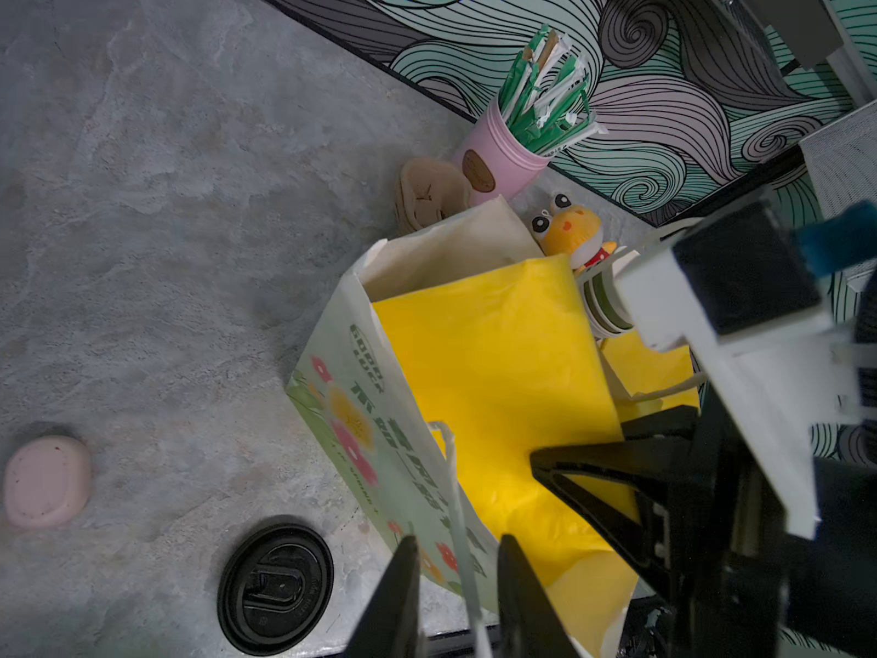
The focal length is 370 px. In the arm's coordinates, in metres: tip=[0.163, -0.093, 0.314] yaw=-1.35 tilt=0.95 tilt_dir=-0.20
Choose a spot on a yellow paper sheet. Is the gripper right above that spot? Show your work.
Yellow paper sheet: at (496, 365)
Where the gripper would land: (288, 510)
Offset right in the image: about 0.051 m
Offset up in the image: about 0.067 m
Image right, in the arm's axes = (cos(yaw), sin(yaw)) = (cos(-1.35), sin(-1.35)) = (0.219, -0.976)
Image up, in the arm's axes = (-sin(yaw), cos(yaw)) = (0.976, 0.219)
Move = offset right * image right + offset up * image up = 0.051 * (0.219, -0.976) + 0.067 * (0.976, 0.219) = (0.077, -0.035) m
Goal = tip + move = (0.163, -0.093) + (0.077, -0.035) = (0.240, -0.128) m
Length of the move = sqrt(0.077^2 + (-0.035)^2) = 0.085 m
Lined up (within 0.02 m)? 0.085 >= 0.02, so no
